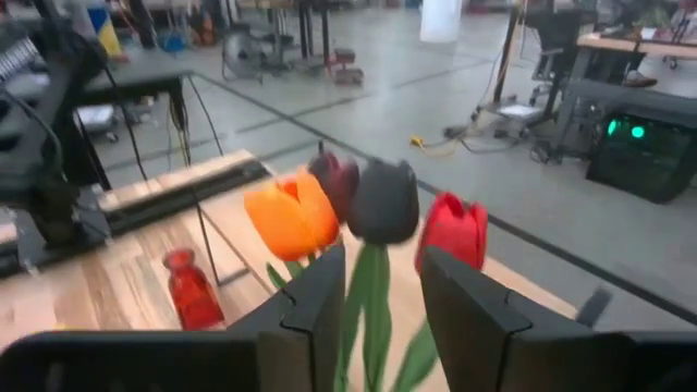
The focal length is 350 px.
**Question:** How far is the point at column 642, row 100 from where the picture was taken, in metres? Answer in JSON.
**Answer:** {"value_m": 2.103}

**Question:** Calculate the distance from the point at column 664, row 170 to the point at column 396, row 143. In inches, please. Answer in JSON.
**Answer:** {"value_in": 67.4}

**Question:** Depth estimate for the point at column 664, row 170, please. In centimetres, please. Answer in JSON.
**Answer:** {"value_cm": 207.1}

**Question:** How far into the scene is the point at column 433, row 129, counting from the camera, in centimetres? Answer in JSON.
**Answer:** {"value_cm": 310.3}

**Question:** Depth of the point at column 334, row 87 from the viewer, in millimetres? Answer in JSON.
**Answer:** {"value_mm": 4071}

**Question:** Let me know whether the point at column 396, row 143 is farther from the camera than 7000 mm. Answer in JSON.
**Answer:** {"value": false}

